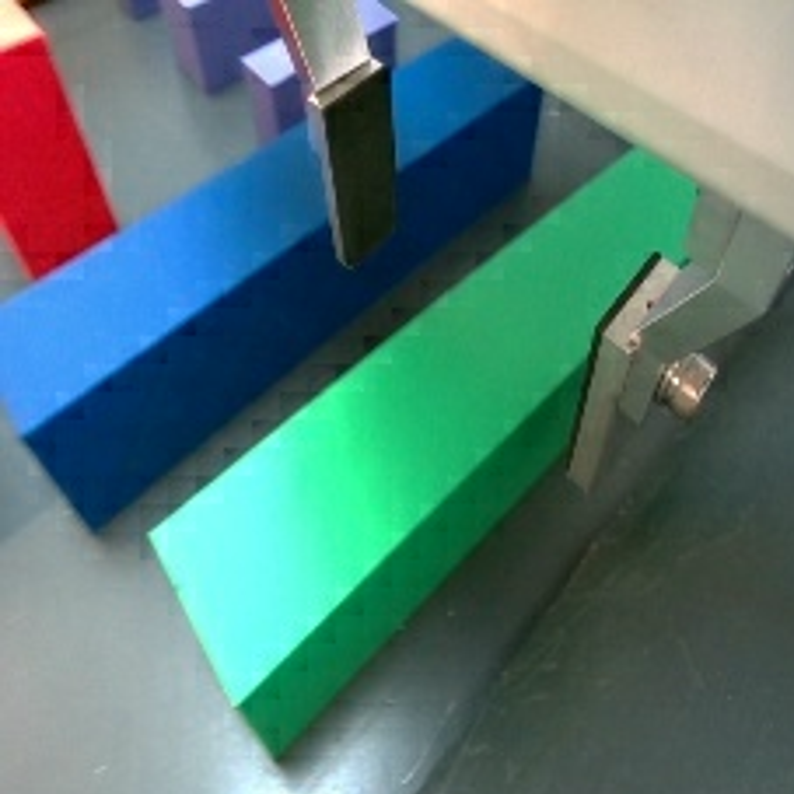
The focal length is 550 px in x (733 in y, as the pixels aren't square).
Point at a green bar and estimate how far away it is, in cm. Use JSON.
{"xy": [295, 568], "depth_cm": 11.8}
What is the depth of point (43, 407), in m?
0.133
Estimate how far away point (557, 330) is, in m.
0.152
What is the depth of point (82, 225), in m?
0.182
